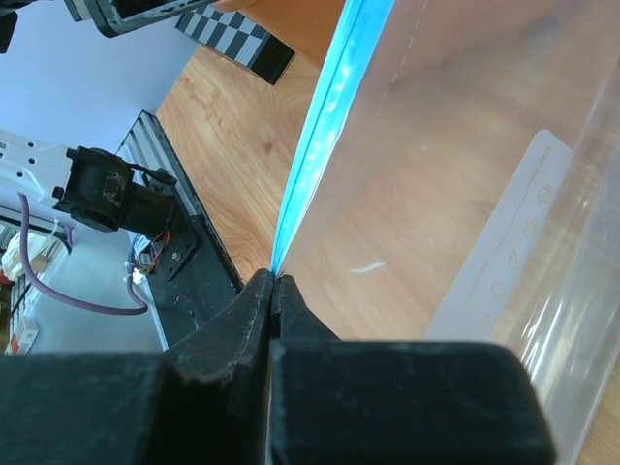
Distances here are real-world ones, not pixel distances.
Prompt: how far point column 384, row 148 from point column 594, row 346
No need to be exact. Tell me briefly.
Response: My estimate is 21 cm.

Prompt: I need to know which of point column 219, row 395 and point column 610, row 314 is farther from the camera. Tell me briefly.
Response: The more distant is point column 610, row 314.

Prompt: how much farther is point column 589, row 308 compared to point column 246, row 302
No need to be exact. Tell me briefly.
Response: Just about 12 cm.

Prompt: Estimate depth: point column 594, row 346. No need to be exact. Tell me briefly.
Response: Around 23 cm.

